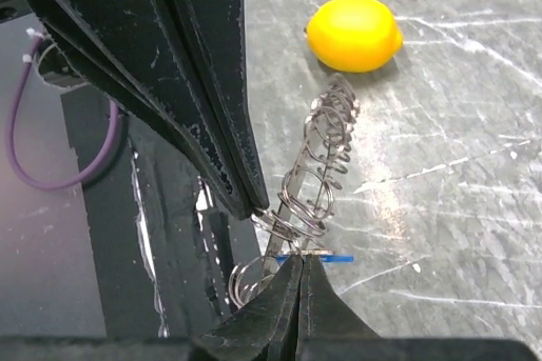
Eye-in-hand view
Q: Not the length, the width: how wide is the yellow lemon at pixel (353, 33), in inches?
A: 3.0 in
